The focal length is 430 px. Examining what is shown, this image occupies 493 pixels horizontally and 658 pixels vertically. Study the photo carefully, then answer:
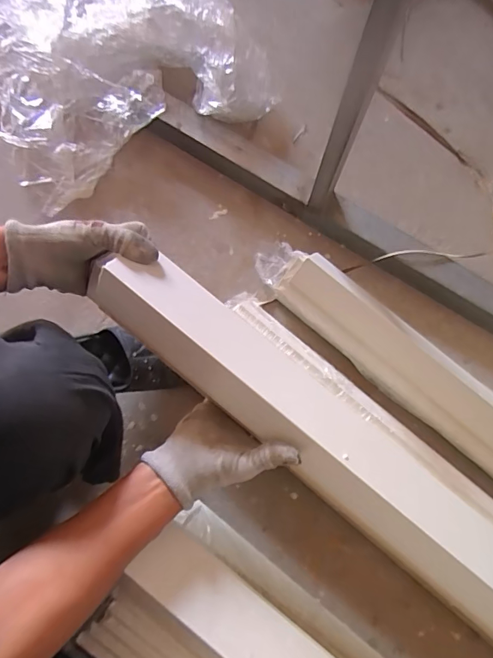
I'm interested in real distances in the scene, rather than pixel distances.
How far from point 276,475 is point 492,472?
0.311m

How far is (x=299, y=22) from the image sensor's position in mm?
814

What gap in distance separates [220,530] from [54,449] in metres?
0.293

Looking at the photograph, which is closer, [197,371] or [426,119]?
[197,371]

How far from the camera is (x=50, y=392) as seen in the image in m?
0.339

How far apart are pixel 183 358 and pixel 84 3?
2.341 feet

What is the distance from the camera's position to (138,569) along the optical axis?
1.293ft

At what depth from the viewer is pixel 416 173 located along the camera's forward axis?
2.543 feet

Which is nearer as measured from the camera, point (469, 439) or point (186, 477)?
point (186, 477)

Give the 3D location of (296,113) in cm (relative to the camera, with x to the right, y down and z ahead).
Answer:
(9.5, -40.0, 80.1)

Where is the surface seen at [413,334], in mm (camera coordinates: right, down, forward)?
(242, 9, 620)

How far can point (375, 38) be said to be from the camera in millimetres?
393

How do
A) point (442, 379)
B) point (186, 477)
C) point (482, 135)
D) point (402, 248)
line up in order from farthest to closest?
point (482, 135)
point (402, 248)
point (442, 379)
point (186, 477)

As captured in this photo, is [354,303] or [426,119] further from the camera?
[426,119]

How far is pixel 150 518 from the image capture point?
375mm

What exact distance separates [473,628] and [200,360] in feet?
1.809

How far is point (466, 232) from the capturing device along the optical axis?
728 millimetres

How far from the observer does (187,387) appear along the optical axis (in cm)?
67.5

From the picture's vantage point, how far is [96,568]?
0.332 metres

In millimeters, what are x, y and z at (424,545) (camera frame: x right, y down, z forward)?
(158, 192, 377)

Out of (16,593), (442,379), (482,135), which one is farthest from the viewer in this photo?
(482,135)

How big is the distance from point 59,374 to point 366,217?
0.523 m

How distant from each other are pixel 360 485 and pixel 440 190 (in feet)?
1.962
